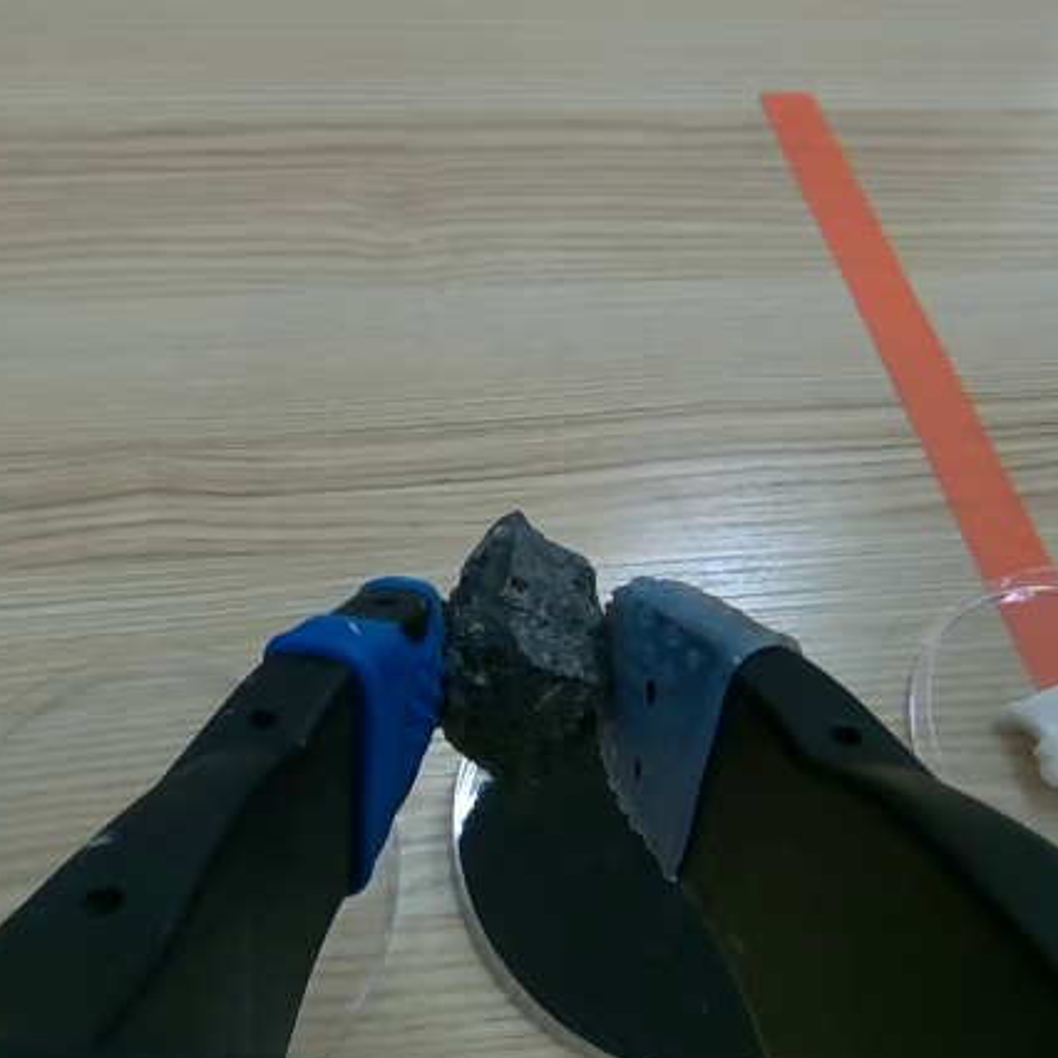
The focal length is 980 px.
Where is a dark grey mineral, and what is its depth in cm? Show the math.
Location: (530, 646)
Edges: (522, 779), (531, 528)
Span in pixels = sqrt((531 - 522)^2 + (779 - 528)^2) = 251 px
Actual span: about 3.6 cm
Depth = focal length * actual span / span in pixels = 980 * 3.6 / 251 = 14.1 cm
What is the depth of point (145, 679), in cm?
21.1
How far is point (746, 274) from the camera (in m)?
0.289
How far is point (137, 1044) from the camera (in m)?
0.066
